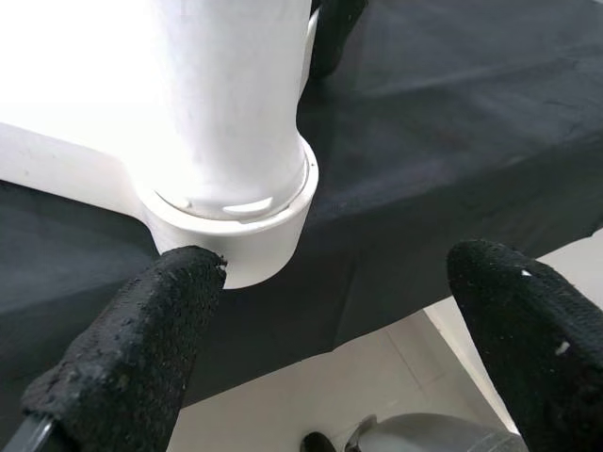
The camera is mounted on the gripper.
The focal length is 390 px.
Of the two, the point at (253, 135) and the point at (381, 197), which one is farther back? point at (381, 197)
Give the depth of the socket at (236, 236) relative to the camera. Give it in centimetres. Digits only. 10.0
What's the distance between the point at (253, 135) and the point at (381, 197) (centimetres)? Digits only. 11.8
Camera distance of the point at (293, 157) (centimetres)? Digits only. 10.1
